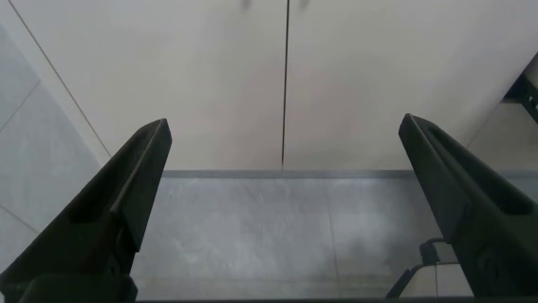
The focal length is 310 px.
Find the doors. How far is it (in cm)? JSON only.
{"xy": [389, 51], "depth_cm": 48.7}
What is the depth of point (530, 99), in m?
0.52
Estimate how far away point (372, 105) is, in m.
0.58
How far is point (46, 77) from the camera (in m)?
0.50
